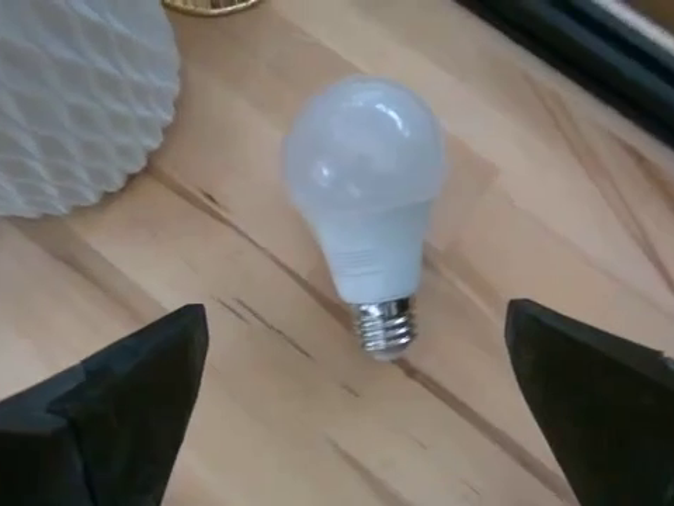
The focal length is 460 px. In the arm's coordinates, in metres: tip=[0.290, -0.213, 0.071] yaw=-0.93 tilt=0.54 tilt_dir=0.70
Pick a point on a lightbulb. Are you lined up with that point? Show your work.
Lightbulb: pixel (364, 141)
Going straight down, the gripper lands at: (346, 330)
Gap right in the picture: about 0.005 m
Gap up in the picture: about 0.060 m
Picture right, in the arm's axes = (cos(yaw), sin(yaw)) = (cos(-0.93), sin(-0.93)) = (0.598, -0.802)
Picture up, in the arm's axes = (-sin(yaw), cos(yaw)) = (0.802, 0.598)
Move = gap right * picture right + gap up * picture up = 0.005 * (0.598, -0.802) + 0.060 * (0.802, 0.598) = (0.051, 0.032) m
Target = tip + move = (0.290, -0.213) + (0.051, 0.032) = (0.341, -0.181) m
Length of the move = sqrt(0.051^2 + 0.032^2) = 0.060 m
Lined up (within 0.02 m)? 0.060 >= 0.02, so no
